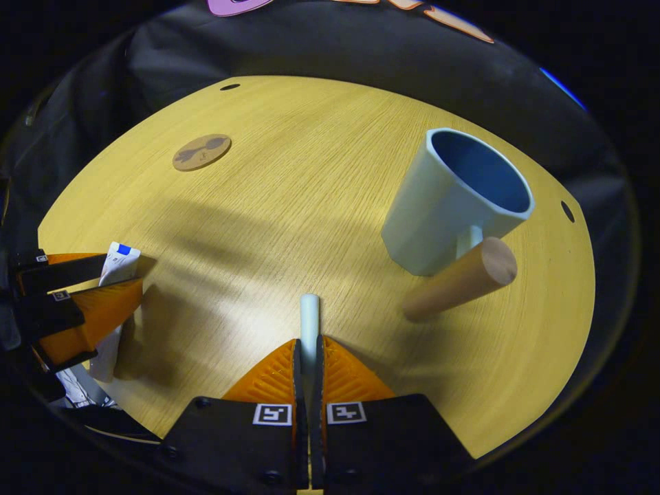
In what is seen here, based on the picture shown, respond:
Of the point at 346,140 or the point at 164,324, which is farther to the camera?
the point at 346,140

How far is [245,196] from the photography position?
0.634ft

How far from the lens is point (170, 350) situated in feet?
0.398

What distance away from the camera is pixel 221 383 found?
11.6cm

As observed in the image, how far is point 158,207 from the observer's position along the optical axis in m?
0.184

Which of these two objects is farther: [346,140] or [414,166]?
[346,140]

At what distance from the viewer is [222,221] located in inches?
7.04

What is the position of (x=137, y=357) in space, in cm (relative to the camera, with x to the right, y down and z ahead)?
(-16.4, 10.8, 11.1)

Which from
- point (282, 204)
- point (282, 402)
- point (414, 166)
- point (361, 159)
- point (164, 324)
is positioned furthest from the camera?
point (361, 159)

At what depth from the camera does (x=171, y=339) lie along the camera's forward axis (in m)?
0.126

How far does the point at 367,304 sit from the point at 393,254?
4.8cm

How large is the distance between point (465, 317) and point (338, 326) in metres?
0.107

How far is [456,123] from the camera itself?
318 millimetres

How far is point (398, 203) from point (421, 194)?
0.033 meters

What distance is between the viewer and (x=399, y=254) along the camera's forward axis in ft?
0.515

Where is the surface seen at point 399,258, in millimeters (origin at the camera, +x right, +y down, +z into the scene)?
(53, 9, 160)
